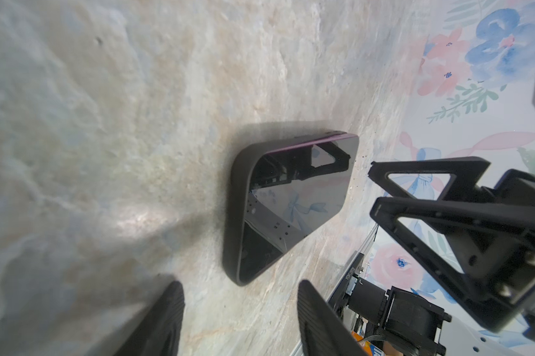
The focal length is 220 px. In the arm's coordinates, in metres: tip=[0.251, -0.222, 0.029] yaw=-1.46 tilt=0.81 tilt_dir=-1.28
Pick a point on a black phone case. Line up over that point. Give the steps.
Black phone case: at (238, 203)
Going straight down, the gripper lands at: (207, 266)
Error right in the image: about 0.015 m
Error up in the image: about 0.029 m
Image right, in the arm's axes = (cos(yaw), sin(yaw)) = (cos(-1.46), sin(-1.46)) = (0.111, -0.994)
Image up, in the arm's axes = (-sin(yaw), cos(yaw)) = (0.994, 0.111)
Move = error right * image right + error up * image up = 0.015 * (0.111, -0.994) + 0.029 * (0.994, 0.111) = (0.030, -0.012) m
Target = tip + move = (0.251, -0.222) + (0.030, -0.012) = (0.281, -0.234) m
Distance to move = sqrt(0.030^2 + (-0.012)^2) = 0.032 m
Lined up before moving (within 0.02 m)? 0.032 >= 0.02, so no
